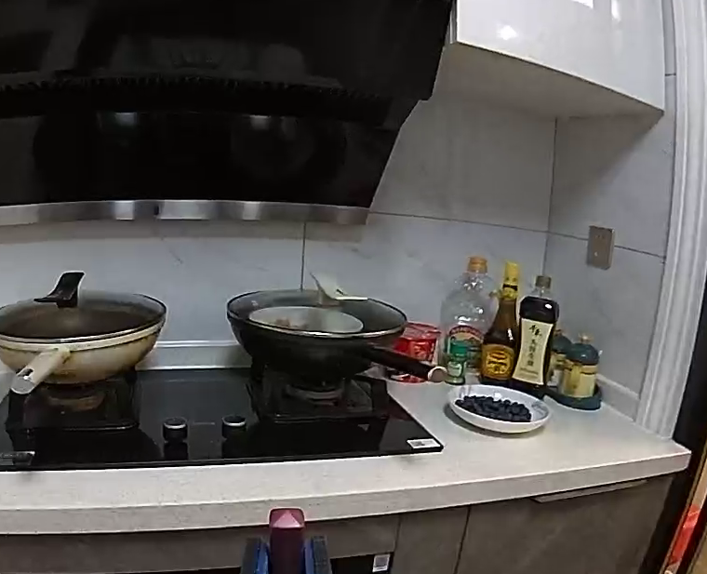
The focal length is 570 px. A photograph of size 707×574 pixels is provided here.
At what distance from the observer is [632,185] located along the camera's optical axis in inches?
46.58

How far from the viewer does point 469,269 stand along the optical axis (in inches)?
53.33

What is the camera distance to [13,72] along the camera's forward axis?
28.81 inches

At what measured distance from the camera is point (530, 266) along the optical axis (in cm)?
148.8

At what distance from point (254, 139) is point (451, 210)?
0.54 metres

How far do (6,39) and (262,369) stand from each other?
2.452 ft

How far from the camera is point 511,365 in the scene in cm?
121.8

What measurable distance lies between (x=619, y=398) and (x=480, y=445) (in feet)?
1.49

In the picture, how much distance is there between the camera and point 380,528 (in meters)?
0.79

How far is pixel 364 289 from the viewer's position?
1345mm

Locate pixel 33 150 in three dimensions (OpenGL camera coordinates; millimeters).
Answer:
(-585, 285, -943)

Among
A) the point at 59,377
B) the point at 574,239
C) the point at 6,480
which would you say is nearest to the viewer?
the point at 6,480

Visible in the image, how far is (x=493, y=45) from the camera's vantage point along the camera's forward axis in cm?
91.6

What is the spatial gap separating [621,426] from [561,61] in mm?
738

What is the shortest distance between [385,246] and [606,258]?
0.53 m

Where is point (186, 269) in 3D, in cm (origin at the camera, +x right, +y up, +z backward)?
(-35.6, 4.5, -120.1)

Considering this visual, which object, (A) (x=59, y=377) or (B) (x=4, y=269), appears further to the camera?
(B) (x=4, y=269)

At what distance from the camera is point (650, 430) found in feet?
3.55

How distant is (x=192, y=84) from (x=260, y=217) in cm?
36.7

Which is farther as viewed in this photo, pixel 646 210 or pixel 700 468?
pixel 646 210

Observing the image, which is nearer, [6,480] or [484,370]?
[6,480]

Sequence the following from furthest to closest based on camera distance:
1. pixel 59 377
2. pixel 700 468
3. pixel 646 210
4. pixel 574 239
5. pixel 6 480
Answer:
pixel 574 239, pixel 646 210, pixel 700 468, pixel 59 377, pixel 6 480

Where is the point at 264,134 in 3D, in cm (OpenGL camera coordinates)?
(-16.3, 29.9, -107.3)
